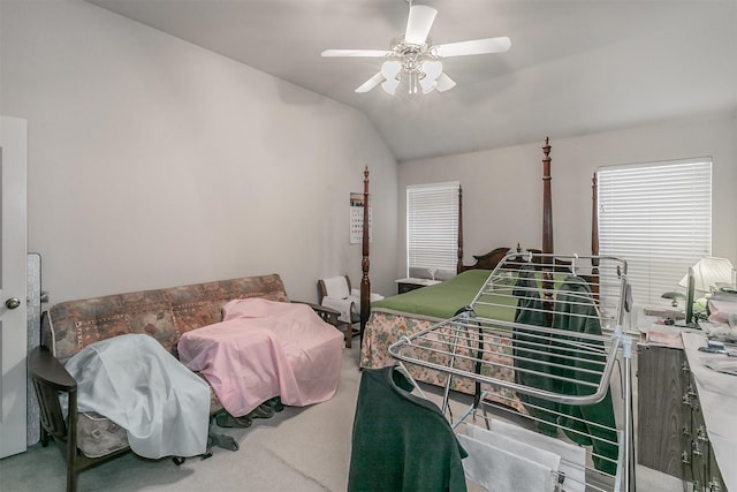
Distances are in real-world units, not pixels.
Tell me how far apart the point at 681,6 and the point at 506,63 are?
4.18 feet

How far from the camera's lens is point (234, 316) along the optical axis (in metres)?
3.01

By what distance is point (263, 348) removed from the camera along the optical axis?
8.30 ft

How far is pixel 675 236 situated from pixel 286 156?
13.3 ft

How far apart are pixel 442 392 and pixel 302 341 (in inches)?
48.1

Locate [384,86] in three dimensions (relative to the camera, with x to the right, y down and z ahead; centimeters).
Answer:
(11, -117, 271)

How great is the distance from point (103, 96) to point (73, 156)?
49cm

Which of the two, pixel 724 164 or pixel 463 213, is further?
pixel 463 213

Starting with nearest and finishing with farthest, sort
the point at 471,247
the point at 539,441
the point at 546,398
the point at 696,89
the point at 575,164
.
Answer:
the point at 546,398
the point at 539,441
the point at 696,89
the point at 575,164
the point at 471,247

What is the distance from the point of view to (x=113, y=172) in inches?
107

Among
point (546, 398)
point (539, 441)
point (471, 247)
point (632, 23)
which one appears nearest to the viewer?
point (546, 398)

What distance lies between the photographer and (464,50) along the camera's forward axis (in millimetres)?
2301

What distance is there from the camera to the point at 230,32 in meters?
2.98

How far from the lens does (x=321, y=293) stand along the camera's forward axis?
4297 millimetres

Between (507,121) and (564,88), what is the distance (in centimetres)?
75

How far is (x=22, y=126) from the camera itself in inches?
86.4

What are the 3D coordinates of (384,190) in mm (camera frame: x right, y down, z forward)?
(231, -822, 5449)

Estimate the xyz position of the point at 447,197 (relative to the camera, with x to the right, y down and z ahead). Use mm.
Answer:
(1136, -696, 5273)

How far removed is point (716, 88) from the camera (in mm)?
3234

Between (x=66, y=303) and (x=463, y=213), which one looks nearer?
(x=66, y=303)

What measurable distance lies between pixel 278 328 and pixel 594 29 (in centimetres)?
342

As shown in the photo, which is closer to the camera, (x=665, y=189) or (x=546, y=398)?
(x=546, y=398)

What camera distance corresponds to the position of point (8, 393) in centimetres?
219
